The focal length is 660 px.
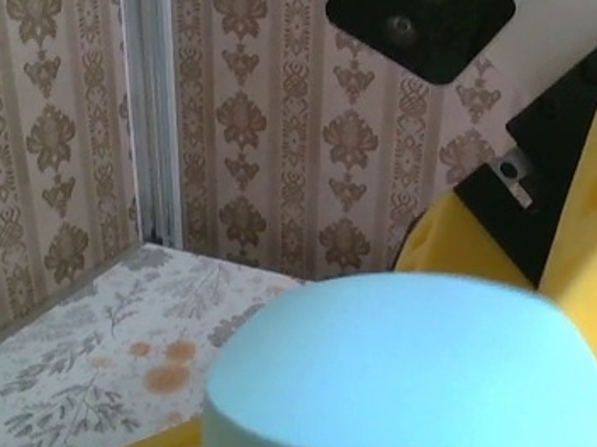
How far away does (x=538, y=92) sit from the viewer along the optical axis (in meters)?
0.165

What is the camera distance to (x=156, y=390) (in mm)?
610

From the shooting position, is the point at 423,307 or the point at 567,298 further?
the point at 567,298

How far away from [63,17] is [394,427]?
0.740 m

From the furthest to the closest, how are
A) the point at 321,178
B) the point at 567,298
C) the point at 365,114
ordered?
the point at 321,178
the point at 365,114
the point at 567,298

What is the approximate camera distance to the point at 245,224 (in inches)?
34.41

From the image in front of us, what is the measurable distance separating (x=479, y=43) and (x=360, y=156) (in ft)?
1.990

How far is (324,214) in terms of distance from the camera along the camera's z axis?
815 millimetres

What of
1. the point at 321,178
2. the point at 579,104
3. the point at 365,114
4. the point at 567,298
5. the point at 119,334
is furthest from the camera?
the point at 321,178

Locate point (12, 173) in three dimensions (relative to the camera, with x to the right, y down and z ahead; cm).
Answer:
(-28.0, -5.1, 69.6)

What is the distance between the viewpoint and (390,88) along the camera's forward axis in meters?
0.715

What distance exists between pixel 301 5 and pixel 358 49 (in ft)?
0.264

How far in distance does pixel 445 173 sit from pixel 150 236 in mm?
408

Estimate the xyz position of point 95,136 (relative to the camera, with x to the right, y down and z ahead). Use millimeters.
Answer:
(-230, -101, 793)

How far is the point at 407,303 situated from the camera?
0.067 metres

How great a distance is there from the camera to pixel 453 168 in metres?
0.718

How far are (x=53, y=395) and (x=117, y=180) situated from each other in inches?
12.33

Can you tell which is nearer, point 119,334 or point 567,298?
point 567,298

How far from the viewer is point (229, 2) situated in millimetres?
758

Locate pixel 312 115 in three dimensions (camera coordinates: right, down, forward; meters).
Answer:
(0.018, -0.125, 0.769)

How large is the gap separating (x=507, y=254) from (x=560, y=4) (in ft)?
0.213

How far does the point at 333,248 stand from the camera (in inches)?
32.67

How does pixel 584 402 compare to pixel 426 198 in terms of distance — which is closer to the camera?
pixel 584 402
